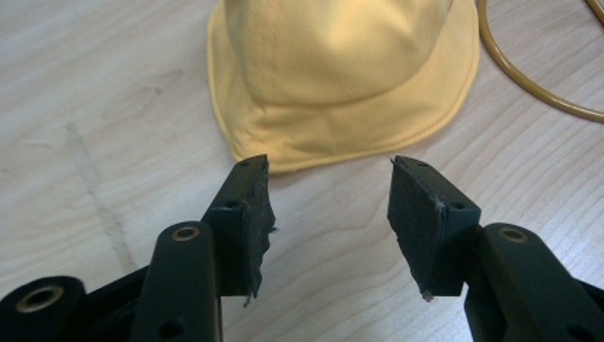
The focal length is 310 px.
[INFO] estimated depth of the hat at [342, 71]: 13.8 centimeters.
[INFO] estimated 3D distance, the hat at [342, 71] to point [207, 134]: 10.4 centimeters.
[INFO] camera range gap point [97, 69] over point [573, 147]: 5.2 centimeters.
[INFO] point [244, 87] depth value: 15.9 centimeters.
[INFO] distance camera to point [99, 325]: 6.0 centimeters.
[INFO] range to point [245, 147]: 16.7 centimeters.
[INFO] measured depth of point [207, 134]: 20.1 centimeters.
[INFO] point [59, 114] camera distance: 21.7 centimeters.
